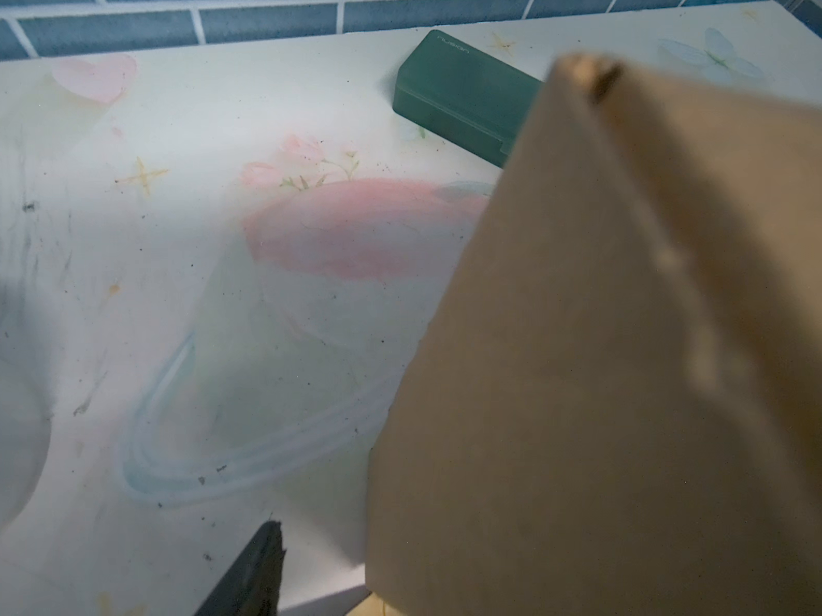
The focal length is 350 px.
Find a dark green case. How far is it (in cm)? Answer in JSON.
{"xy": [461, 92], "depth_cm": 25.3}
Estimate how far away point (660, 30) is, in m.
0.385
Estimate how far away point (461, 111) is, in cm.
24.9
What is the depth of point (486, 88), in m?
0.258
